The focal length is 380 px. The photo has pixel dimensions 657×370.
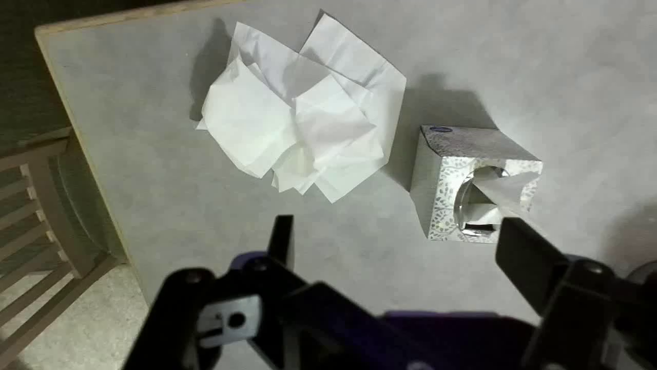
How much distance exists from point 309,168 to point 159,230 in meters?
0.312

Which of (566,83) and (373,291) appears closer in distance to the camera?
(566,83)

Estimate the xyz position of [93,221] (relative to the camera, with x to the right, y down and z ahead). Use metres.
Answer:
(-0.630, 0.093, 1.009)

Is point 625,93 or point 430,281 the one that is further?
point 430,281

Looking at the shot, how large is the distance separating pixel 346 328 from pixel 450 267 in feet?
2.026

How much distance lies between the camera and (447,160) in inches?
16.89

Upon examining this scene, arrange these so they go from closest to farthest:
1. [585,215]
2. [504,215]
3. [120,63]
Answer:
[504,215]
[120,63]
[585,215]

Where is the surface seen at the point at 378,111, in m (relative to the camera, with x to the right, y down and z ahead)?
(0.069, -0.106, 0.532)

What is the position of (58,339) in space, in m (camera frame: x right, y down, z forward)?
(-1.384, 0.779, 1.927)

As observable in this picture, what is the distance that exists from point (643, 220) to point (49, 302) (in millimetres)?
1235

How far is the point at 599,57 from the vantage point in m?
0.498

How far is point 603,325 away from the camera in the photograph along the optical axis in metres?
0.085

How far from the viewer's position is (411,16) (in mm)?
485

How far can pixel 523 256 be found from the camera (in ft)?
0.460

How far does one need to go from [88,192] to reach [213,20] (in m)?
0.706

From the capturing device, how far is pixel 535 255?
0.131 m

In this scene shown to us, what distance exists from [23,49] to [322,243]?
1.173 metres

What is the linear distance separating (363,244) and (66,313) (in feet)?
6.170

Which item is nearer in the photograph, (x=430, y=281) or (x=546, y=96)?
(x=546, y=96)

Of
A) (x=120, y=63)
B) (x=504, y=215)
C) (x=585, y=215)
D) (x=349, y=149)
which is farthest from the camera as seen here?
(x=585, y=215)

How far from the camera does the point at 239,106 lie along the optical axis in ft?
1.628

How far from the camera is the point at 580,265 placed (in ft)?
0.380

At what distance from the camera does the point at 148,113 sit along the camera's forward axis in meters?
0.561
